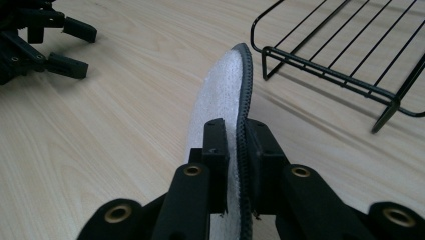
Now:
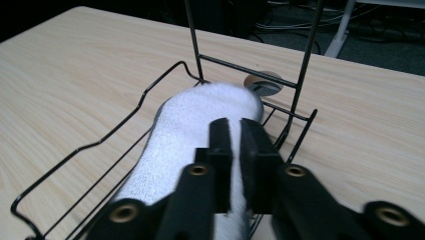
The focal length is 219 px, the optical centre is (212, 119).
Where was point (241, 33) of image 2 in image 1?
out of view
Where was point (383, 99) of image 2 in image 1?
out of view
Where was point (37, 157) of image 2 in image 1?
[204, 32]
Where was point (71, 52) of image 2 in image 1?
out of view
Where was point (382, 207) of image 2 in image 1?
on the gripper
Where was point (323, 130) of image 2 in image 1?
out of view
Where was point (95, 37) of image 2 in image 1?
out of view
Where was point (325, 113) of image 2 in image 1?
out of view
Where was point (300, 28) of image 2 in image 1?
out of view
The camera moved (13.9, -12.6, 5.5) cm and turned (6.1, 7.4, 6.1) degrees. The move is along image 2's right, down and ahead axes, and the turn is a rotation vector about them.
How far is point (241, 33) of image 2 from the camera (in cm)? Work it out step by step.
In image 1: out of view, so can't triangulate
Estimated depth ≈ 132.3 cm
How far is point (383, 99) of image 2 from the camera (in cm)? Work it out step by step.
In image 1: out of view, so can't triangulate
Estimated depth ≈ 22.8 cm
